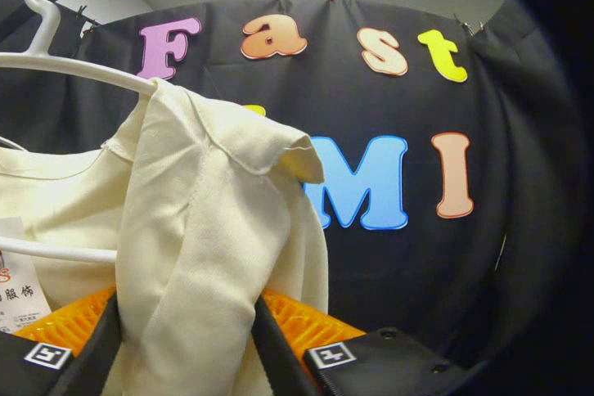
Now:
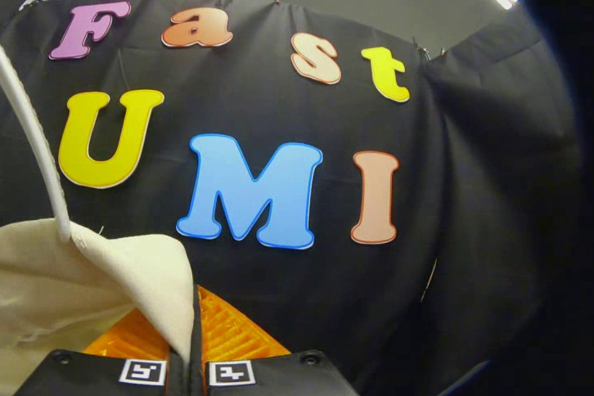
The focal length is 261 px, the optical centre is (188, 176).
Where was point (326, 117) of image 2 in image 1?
[403, 107]
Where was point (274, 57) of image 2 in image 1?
[348, 57]
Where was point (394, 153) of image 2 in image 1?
[464, 131]
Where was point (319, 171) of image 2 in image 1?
[406, 158]
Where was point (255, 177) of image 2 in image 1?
[354, 170]
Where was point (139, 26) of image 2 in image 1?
[215, 41]
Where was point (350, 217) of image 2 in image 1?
[435, 195]
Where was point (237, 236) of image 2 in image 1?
[344, 223]
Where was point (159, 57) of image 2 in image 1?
[246, 71]
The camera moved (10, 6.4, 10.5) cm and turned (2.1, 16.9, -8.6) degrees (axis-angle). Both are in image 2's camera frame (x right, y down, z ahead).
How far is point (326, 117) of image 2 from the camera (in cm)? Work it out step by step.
Match in image 1: (403, 107)
Lens distortion: too large to triangulate
Estimated depth ≈ 64.8 cm
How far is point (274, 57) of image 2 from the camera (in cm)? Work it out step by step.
Match in image 1: (348, 57)
Lens distortion: too large to triangulate
Estimated depth ≈ 70.2 cm
